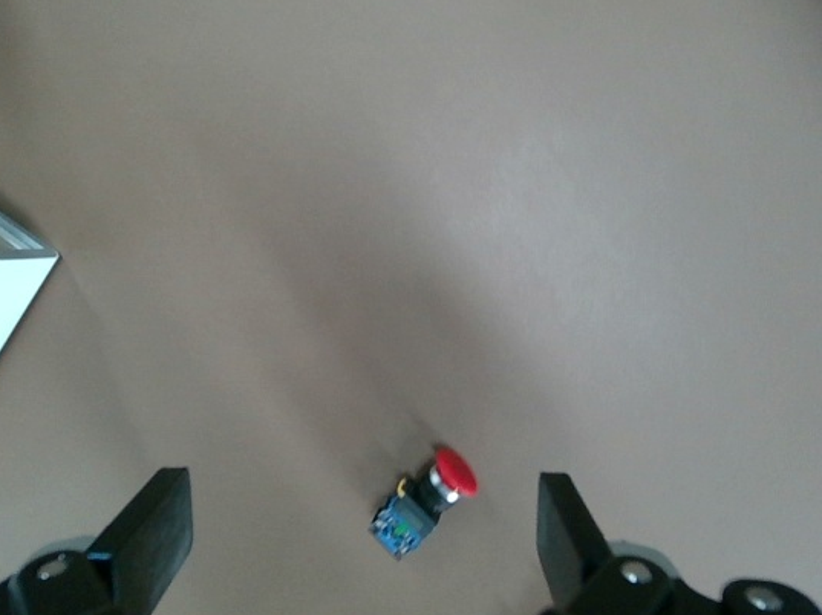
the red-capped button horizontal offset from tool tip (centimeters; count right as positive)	4.6
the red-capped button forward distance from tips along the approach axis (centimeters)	24.5
